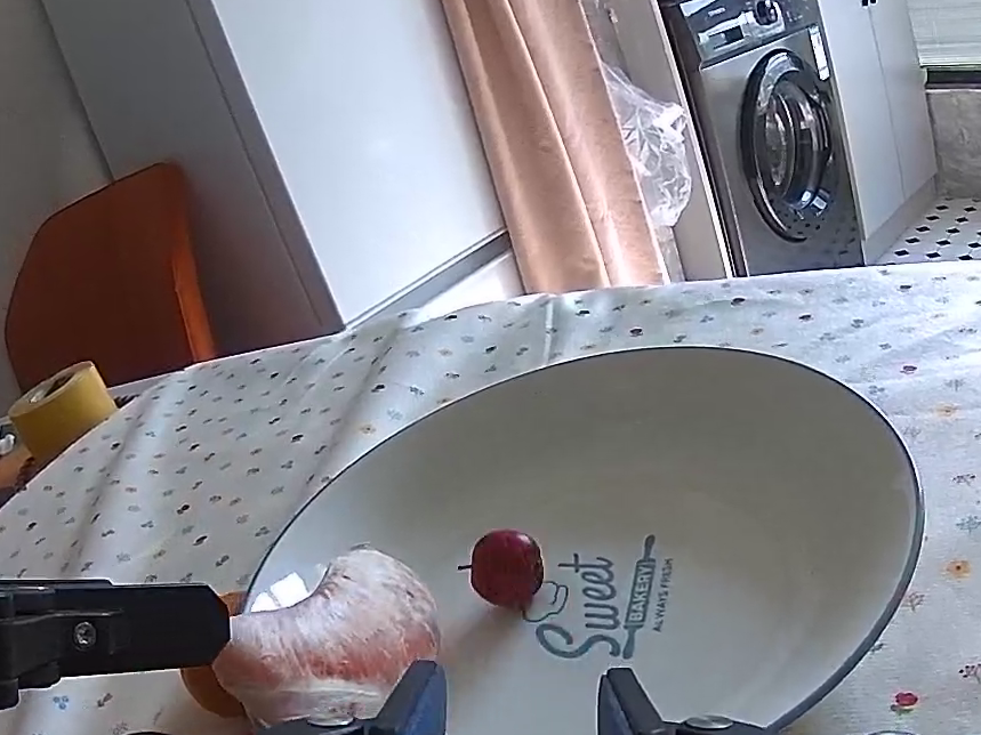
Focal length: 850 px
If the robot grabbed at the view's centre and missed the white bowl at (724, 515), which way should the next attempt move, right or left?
Right.
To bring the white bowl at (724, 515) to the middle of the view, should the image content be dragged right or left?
Left.
